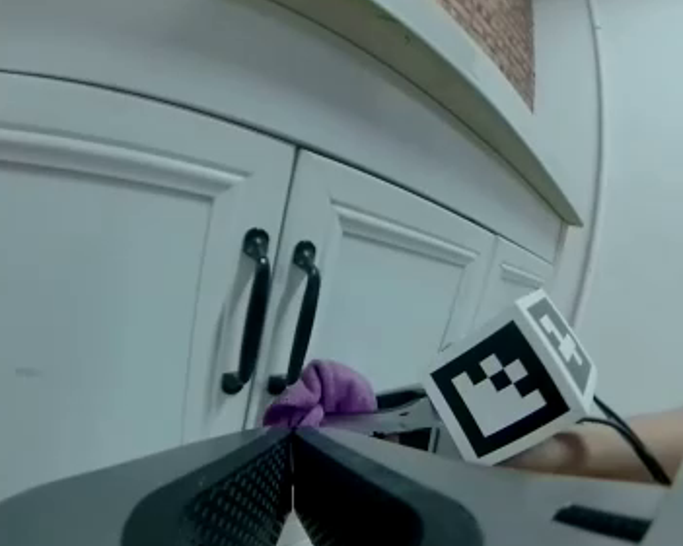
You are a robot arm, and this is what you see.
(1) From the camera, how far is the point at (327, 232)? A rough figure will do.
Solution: Around 22 centimetres
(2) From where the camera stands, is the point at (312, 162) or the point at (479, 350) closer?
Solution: The point at (479, 350)
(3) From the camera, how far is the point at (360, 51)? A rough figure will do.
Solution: Around 20 centimetres
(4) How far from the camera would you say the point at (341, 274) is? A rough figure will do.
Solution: Around 24 centimetres
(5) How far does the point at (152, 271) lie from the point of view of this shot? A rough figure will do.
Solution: Around 15 centimetres
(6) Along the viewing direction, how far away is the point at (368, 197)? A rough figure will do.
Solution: Around 23 centimetres
